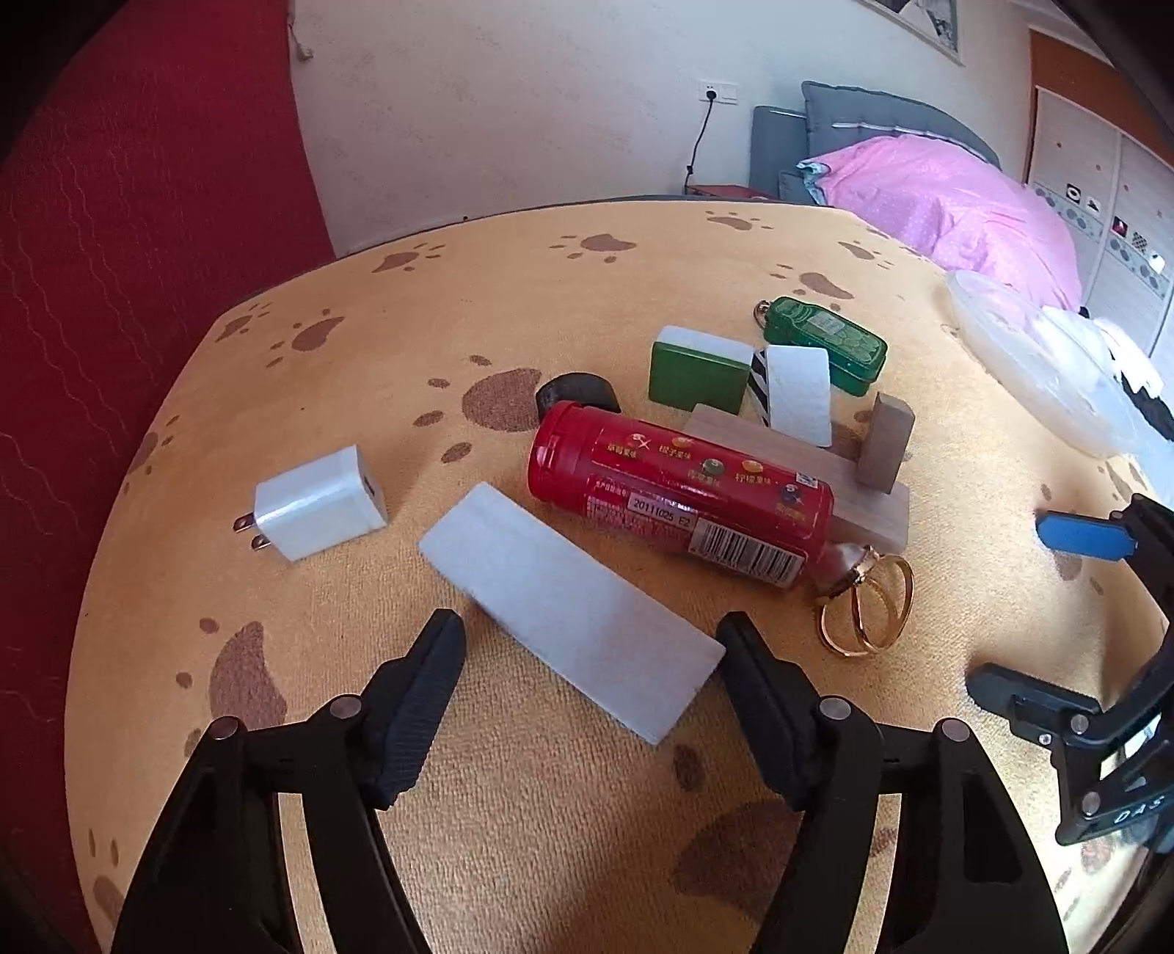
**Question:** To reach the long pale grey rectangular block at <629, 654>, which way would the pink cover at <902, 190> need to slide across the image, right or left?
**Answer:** left

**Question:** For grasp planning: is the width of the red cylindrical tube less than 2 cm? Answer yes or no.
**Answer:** No.

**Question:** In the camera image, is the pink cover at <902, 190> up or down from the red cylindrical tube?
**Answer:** up

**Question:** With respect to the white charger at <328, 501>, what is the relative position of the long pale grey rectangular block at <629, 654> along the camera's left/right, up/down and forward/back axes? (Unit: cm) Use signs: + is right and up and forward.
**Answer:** [9, -4, -2]

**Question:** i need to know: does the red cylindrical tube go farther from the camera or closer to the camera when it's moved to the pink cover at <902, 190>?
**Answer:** farther

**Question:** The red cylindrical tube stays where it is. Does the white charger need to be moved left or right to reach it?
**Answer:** right

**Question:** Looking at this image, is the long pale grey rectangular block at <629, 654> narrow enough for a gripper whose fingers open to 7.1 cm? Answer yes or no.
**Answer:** Yes.

